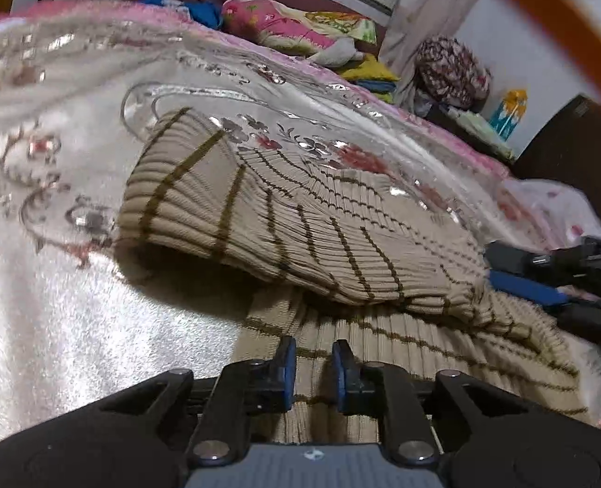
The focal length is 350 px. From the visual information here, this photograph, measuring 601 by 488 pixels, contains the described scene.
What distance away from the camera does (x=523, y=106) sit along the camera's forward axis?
1.570 meters

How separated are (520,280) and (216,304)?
0.595 feet

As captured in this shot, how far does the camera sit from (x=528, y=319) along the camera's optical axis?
0.271m

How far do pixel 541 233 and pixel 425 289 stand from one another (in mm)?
858

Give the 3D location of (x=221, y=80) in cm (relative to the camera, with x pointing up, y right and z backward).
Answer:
(24.0, -11.6, -46.0)

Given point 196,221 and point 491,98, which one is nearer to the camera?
point 196,221

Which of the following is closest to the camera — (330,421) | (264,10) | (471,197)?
(330,421)

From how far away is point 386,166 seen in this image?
0.501 m

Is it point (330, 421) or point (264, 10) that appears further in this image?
point (264, 10)

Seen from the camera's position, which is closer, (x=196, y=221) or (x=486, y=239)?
(x=196, y=221)

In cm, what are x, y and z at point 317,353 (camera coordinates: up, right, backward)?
(-5.2, 0.8, -16.0)

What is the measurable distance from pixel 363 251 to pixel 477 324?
0.357 ft

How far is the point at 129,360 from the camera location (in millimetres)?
117

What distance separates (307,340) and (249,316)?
0.031m

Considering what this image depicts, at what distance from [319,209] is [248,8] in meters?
1.633

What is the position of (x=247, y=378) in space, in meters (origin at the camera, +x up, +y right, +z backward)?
(-0.038, -0.015, -0.093)

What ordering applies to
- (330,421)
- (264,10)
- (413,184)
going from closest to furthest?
(330,421)
(413,184)
(264,10)

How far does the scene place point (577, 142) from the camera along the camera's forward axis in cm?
113.8

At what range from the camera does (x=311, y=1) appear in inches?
65.37

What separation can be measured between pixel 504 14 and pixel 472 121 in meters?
1.099

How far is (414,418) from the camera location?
68mm

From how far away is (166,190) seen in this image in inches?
6.01

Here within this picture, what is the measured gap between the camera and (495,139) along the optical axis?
149.5cm
